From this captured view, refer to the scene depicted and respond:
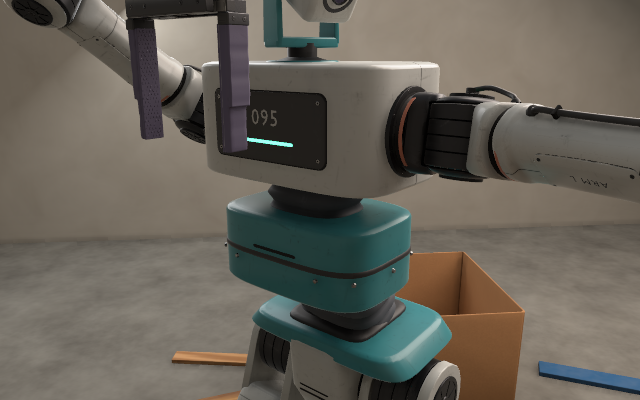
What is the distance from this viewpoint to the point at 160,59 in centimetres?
81.2

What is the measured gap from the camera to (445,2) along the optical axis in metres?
3.552

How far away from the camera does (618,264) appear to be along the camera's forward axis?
335.2cm

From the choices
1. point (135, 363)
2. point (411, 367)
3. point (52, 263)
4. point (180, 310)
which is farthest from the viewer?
point (52, 263)

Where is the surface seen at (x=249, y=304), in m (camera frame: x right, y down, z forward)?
(-0.371, 0.551, 2.800)

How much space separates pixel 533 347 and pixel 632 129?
7.262ft

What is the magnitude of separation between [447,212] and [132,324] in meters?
2.369

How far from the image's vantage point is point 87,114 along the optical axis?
349.8cm

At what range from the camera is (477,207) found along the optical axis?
3.974 metres

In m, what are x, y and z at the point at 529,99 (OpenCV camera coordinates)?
(1.496, -0.717, 3.794)

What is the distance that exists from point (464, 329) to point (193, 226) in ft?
7.829

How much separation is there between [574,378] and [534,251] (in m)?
1.531

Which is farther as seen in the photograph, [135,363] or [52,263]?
[52,263]

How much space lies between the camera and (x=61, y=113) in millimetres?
3479

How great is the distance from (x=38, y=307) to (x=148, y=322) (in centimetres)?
63.7

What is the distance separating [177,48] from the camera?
344.9 centimetres

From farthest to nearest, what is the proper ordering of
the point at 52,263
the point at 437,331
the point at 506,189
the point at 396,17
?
the point at 506,189 → the point at 396,17 → the point at 52,263 → the point at 437,331

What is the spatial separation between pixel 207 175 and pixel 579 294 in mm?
2440

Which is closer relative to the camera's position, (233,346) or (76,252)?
(233,346)

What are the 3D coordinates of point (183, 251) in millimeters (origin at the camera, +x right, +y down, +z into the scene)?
(-909, 343, 3539)

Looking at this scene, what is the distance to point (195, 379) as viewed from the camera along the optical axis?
7.077 feet

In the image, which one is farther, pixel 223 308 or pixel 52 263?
pixel 52 263

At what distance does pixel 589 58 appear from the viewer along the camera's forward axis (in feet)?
12.339
